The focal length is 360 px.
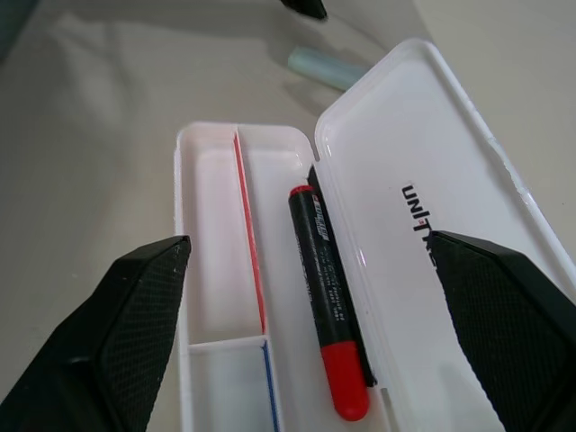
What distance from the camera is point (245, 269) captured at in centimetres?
19.6

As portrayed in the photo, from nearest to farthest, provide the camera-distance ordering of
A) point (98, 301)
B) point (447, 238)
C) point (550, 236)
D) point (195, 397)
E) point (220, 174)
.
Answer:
1. point (98, 301)
2. point (447, 238)
3. point (550, 236)
4. point (195, 397)
5. point (220, 174)

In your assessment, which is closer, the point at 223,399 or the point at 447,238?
the point at 447,238

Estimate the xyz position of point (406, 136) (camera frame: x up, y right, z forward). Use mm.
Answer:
(40, 62, 179)

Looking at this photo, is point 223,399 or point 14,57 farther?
point 14,57

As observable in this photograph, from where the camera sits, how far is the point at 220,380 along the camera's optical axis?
0.165m

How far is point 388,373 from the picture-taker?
165 mm

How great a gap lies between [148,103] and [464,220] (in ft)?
0.699

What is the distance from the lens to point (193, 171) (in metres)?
0.220

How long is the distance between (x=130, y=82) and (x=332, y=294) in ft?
0.670

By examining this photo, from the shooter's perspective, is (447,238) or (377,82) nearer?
(447,238)

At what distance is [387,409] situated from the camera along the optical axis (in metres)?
0.159

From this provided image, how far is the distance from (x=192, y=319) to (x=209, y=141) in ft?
0.360

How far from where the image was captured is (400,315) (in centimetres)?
16.7

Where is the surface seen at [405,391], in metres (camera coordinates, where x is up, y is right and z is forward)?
(-0.079, 0.055, 0.159)

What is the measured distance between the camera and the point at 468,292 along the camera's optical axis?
0.272 feet

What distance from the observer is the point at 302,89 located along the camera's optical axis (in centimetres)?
28.9

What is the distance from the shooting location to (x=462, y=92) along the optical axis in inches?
6.29

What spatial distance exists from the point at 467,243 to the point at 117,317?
0.256 ft

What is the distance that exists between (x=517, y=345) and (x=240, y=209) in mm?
164

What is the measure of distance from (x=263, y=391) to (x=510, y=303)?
12.9 centimetres

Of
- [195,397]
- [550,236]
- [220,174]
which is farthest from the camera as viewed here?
[220,174]

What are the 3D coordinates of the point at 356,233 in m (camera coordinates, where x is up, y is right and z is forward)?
(-0.010, 0.040, 0.194)
